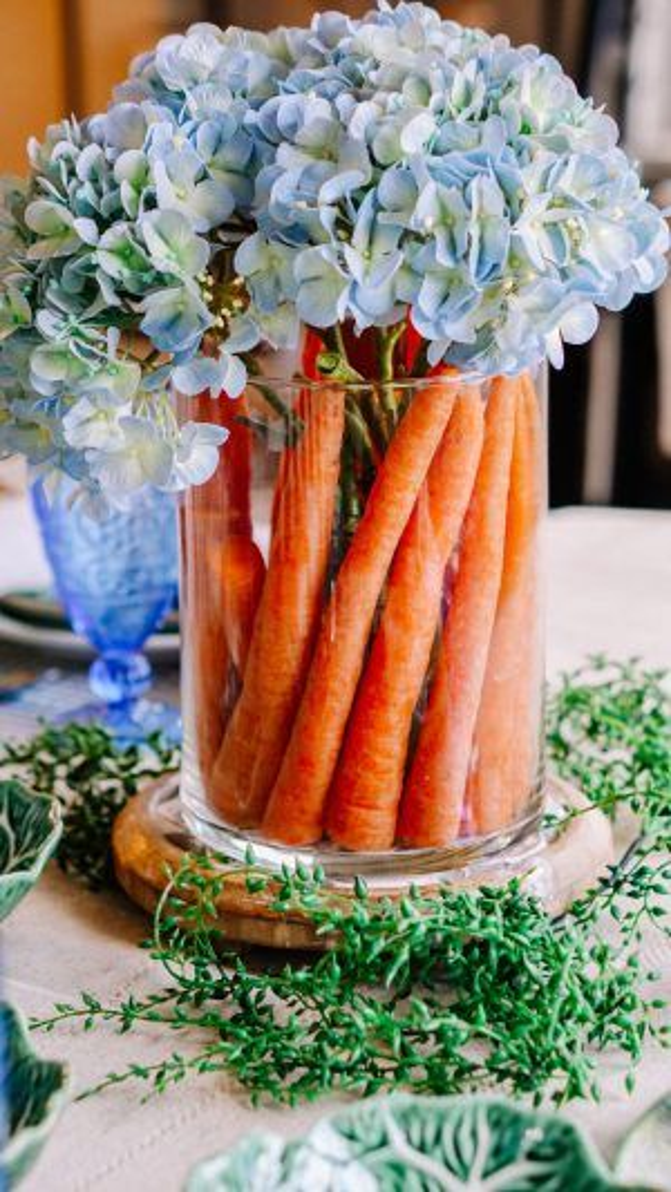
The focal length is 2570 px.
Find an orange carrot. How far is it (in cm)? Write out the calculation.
Location: (461, 642)
Opposite edges: (426, 844), (511, 383)
Span in the image = √((511 − 426)² + (844 − 383)²) = 469 px
Physical span ≈ 18.6 cm
Distance from the camera = focal length × physical span ÷ span in the image = 2570 × 18.6 ÷ 469 = 101.9 cm
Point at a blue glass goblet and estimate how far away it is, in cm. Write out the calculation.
Location: (115, 596)
Opposite edges: (72, 481), (139, 739)
Span in the image = √((139 − 72)² + (739 − 481)²) = 267 px
Physical span ≈ 13.5 cm
Distance from the camera = focal length × physical span ÷ span in the image = 2570 × 13.5 ÷ 267 = 129.9 cm
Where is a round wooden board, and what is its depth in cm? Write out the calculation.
Location: (269, 929)
Opposite edges: (117, 871), (609, 862)
Span in the image = √((609 − 117)² + (871 − 862)²) = 492 px
Physical span ≈ 20.2 cm
Distance from the camera = focal length × physical span ÷ span in the image = 2570 × 20.2 ÷ 492 = 105.5 cm
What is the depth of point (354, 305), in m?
0.938
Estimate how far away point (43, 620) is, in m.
1.415
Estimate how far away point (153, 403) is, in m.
0.977
